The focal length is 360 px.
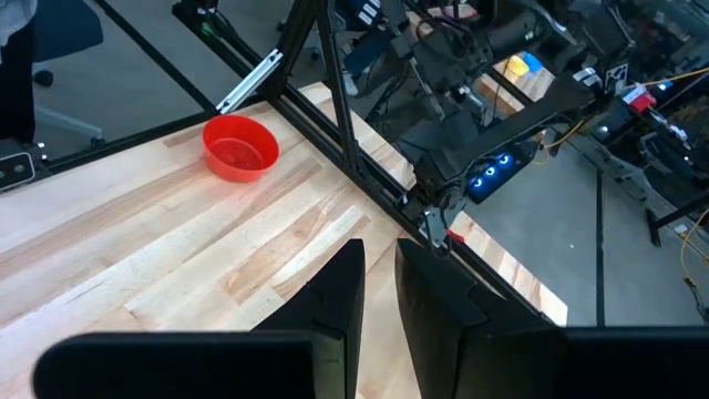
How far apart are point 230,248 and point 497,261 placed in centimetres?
55.2

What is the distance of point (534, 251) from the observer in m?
2.468

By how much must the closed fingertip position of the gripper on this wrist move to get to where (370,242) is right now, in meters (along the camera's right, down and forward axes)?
(0.019, 0.056, 0.523)

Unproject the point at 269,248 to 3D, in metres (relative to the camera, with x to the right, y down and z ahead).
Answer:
(-0.123, 0.072, 0.526)

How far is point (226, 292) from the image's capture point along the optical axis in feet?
1.500

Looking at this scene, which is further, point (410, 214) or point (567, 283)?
point (567, 283)

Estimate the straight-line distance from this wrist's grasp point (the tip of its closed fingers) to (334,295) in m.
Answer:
0.041

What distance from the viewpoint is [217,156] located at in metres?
0.576

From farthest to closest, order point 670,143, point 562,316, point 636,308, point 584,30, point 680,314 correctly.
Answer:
point 670,143 > point 680,314 > point 636,308 > point 562,316 > point 584,30

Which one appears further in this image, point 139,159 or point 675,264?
point 675,264

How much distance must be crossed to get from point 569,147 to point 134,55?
4373 mm

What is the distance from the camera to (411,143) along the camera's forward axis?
7.080ft

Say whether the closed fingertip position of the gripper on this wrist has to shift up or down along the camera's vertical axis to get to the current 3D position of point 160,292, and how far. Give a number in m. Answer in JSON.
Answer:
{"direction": "down", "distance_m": 0.090}

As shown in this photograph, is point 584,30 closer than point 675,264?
Yes

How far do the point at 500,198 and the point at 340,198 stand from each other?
2.311m

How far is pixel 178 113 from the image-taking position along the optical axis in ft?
5.614

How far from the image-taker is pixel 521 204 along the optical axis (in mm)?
2795

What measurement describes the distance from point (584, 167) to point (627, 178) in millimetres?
471

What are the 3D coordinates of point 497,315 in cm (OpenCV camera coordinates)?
(2.5, 2.0, 6.1)

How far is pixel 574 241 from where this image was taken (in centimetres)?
284.3

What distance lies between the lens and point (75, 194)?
438 mm

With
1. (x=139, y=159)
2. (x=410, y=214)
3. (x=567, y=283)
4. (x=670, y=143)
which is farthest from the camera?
(x=670, y=143)

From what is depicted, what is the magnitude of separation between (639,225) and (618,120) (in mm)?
1126

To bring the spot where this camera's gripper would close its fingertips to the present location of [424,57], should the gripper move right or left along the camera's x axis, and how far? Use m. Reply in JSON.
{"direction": "right", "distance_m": 0.070}

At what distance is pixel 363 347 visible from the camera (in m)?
0.504

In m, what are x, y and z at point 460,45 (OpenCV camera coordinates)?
(0.117, -0.168, 0.392)

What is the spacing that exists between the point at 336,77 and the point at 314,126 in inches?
5.34
